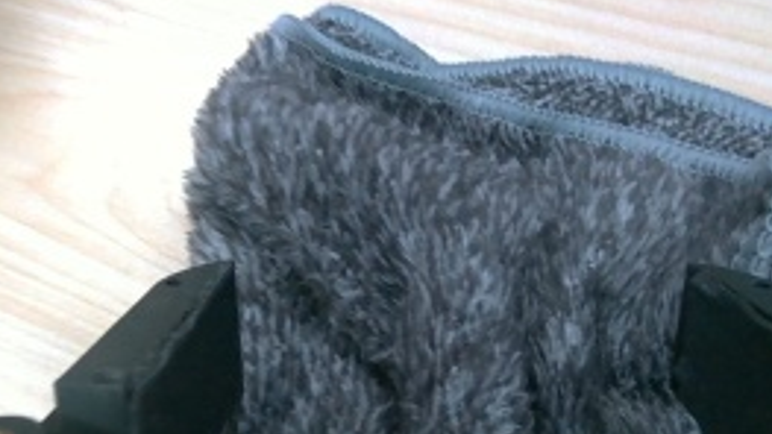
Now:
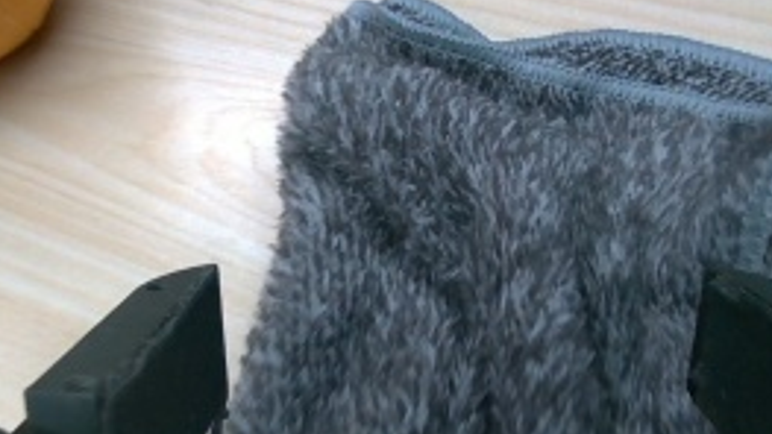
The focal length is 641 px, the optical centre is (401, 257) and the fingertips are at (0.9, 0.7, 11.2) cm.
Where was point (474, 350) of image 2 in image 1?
out of view
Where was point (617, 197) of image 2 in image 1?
[575, 265]
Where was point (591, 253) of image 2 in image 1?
[542, 336]
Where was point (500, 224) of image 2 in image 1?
[435, 307]
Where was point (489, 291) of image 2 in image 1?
[420, 390]
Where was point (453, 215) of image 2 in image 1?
[384, 287]
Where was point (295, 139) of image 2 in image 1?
[202, 190]
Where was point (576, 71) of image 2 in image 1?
[532, 107]
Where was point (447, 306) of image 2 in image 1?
[379, 388]
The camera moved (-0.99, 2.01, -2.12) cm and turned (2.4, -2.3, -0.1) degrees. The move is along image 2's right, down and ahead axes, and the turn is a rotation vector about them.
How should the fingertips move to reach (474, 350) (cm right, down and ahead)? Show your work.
Match in image 1: out of view, so can't triangulate
Depth: about 13.1 cm
Right of the camera = (x - centre x) * depth / focal length = (474 - 401) * 13.1 / 641 = 1.5 cm
Down from the camera = (y - centre y) * depth / focal length = (350 - 257) * 13.1 / 641 = 1.9 cm
From the fingertips = (right, down, depth) - fingertips = (1.5, 1.9, 13.1) - (0.9, 0.7, 11.2) = (0.6, 1.2, 1.9) cm
Between the fingers? maybe
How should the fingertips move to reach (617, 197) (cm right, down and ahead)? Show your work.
Match in image 1: (575, 265)
Lens distortion: small
With the camera's turn undone = (575, 265) rotated by (-2.4, 2.3, 0.1) degrees = (603, 292)
Shift in y = 292 - 197 = 95 px
Pixels from centre = 292 - 257 = 35 px
Depth = (focal length * move down - pixels from centre * move ahead) / shift = (641 * 2.01 - 35 * (-2.12)) / 95 = (1288.41 - (-74.2)) / 95 = 1362.61 / 95 = 14.3 cm
Right of the camera = (x - centre x) * depth / focal length = (617 - 401) * 14.3 / 641 = 4.8 cm
Down from the camera = (y - centre y) * depth / focal length = (197 - 257) * 14.3 / 641 = -1.3 cm
From the fingertips = (right, down, depth) - fingertips = (4.8, -1.3, 14.3) - (0.9, 0.7, 11.2) = (3.9, -2.0, 3.1) cm
Between the fingers? no
